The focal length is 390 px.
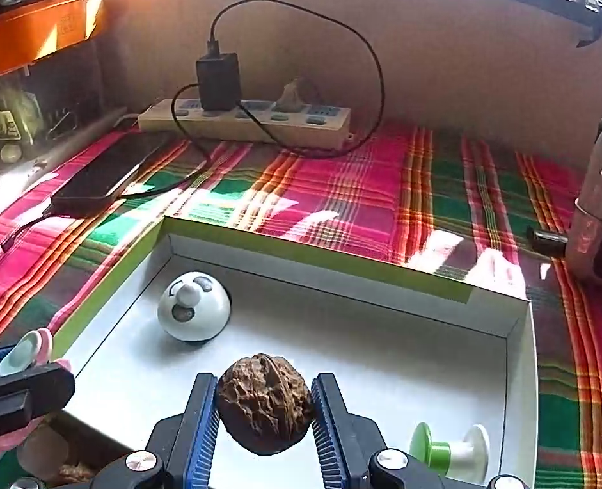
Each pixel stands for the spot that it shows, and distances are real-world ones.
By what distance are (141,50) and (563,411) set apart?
65.2cm

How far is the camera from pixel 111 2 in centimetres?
47.1

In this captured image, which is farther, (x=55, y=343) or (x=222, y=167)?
(x=222, y=167)

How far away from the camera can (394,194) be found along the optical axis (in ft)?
1.137

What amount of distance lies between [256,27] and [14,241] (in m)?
0.389

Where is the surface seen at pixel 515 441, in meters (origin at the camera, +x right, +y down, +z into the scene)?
(0.108, 0.092, 0.155)

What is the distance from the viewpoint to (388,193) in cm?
34.5

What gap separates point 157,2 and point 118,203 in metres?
0.344

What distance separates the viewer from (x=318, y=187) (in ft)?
1.151

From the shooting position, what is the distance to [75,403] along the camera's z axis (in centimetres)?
17.9

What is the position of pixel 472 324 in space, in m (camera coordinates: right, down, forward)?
(0.105, 0.046, 0.220)

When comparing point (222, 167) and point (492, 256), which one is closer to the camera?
point (492, 256)

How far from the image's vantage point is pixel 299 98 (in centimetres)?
44.1

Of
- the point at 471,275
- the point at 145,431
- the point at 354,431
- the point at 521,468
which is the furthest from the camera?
the point at 471,275

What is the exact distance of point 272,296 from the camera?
0.802 feet

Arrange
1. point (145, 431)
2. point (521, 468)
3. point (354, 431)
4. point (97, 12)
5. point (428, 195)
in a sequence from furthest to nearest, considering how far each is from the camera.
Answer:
1. point (97, 12)
2. point (428, 195)
3. point (145, 431)
4. point (521, 468)
5. point (354, 431)

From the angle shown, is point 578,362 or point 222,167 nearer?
point 578,362

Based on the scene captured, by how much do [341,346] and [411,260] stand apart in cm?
9.5

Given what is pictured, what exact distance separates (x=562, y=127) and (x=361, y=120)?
0.883ft

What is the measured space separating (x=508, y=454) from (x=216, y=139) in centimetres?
41.2

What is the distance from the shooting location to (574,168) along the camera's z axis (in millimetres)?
433

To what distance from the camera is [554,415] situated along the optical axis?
0.178m

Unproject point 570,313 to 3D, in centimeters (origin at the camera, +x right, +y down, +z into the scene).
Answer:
(20.2, 4.4, 23.9)
